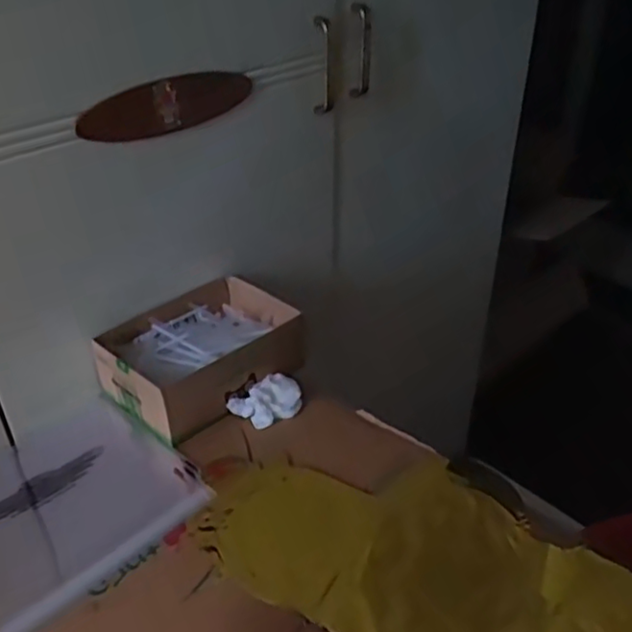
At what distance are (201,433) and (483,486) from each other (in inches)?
10.62

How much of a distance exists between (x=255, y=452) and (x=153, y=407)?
0.346 feet

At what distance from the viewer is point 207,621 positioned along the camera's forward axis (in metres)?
0.488

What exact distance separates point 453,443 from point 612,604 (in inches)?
41.48

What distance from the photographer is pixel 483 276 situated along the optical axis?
1402 millimetres

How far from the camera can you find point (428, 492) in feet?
1.909

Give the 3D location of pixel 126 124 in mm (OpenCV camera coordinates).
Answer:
(-175, -177, 613)

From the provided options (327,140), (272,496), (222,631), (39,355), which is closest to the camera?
(222,631)

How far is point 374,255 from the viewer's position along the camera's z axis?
1.569 m

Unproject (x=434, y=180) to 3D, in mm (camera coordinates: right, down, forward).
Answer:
(255, -292, 1428)

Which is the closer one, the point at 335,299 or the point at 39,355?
the point at 39,355

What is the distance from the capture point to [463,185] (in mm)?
1381

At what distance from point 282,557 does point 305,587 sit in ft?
0.102

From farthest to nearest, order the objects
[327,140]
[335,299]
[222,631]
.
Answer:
[335,299], [327,140], [222,631]

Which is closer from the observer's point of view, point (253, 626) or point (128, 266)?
point (253, 626)

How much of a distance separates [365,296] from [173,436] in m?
1.022

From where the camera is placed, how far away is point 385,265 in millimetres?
1559

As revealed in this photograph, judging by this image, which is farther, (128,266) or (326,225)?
(326,225)

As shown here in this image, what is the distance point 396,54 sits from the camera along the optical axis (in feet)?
4.392

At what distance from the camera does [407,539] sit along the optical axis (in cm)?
54.5

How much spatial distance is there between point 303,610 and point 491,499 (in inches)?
7.44

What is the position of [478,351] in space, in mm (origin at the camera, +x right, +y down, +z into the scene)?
(360, 78, 1471)

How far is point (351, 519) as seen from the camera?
560mm
